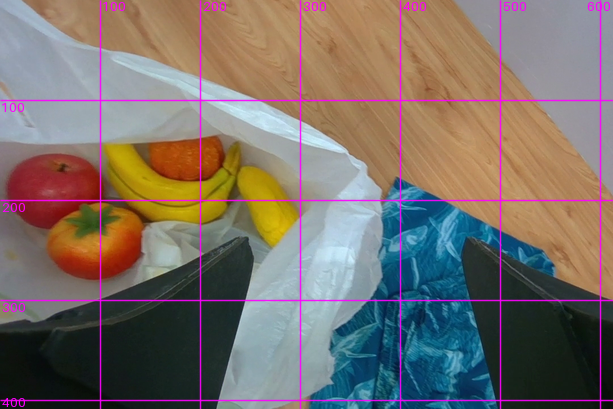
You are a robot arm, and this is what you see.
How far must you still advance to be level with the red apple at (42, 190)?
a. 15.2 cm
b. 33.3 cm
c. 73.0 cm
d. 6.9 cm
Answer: a
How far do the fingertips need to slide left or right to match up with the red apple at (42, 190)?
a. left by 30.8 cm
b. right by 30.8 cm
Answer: a
